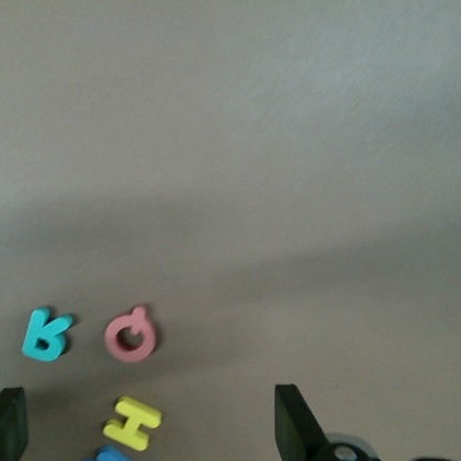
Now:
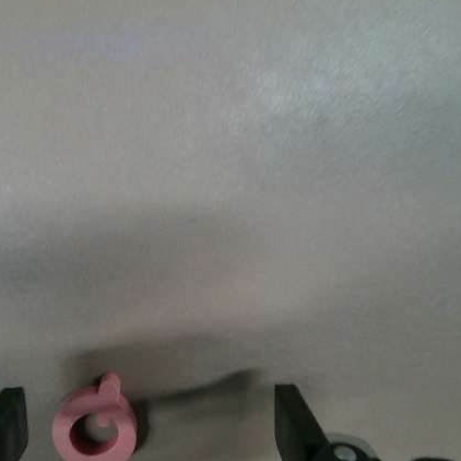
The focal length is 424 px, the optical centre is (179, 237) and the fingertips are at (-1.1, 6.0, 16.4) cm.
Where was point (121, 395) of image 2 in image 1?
[146, 316]
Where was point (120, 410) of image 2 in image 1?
[146, 324]
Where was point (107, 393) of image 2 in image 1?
[138, 314]
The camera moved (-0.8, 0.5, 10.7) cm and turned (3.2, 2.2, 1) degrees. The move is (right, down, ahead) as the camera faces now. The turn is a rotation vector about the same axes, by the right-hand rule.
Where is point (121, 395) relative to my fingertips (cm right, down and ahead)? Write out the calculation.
In image 1: (146, 316)
Lens distortion: small
With the camera's turn undone = (146, 316) rotated by (-3.2, -2.2, -1) degrees = (131, 342)
Parallax in y = 342 − 395 = -53 px
Pixels from centre = 342 − 237 = 105 px
Depth = (focal length × move down − pixels from centre × move ahead) ÷ parallax = (424 × 0.5 − 105 × 10.7) ÷ (-53) = (212 − 1123.5) ÷ (-53) = -911.5 ÷ (-53) = 17.2 cm
Right of the camera = (x − centre x) × depth ÷ focal length = (121 − 179) × 17.2 ÷ 424 = -2.4 cm
Down from the camera = (y − centre y) × depth ÷ focal length = (395 − 237) × 17.2 ÷ 424 = 6.4 cm
From the fingertips = (right, down, depth) − fingertips = (-2.4, 6.4, 17.2) − (-1.1, 6.0, 16.4) = (-1.3, 0.4, 0.8) cm
Between the fingers? maybe
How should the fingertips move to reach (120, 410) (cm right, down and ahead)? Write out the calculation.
In image 1: (146, 324)
Lens distortion: small
With the camera's turn undone = (146, 324) rotated by (-3.2, -2.2, -1) degrees = (131, 350)
Parallax in y = 350 − 410 = -60 px
Pixels from centre = 350 − 237 = 113 px
Depth = (focal length × move down − pixels from centre × move ahead) ÷ parallax = (424 × 0.5 − 113 × 10.7) ÷ (-60) = (212 − 1209.1) ÷ (-60) = -997.1 ÷ (-60) = 16.6 cm
Right of the camera = (x − centre x) × depth ÷ focal length = (120 − 179) × 16.6 ÷ 424 = -2.3 cm
Down from the camera = (y − centre y) × depth ÷ focal length = (410 − 237) × 16.6 ÷ 424 = 6.8 cm
From the fingertips = (right, down, depth) − fingertips = (-2.3, 6.8, 16.6) − (-1.1, 6.0, 16.4) = (-1.2, 0.8, 0.2) cm
Between the fingers? yes
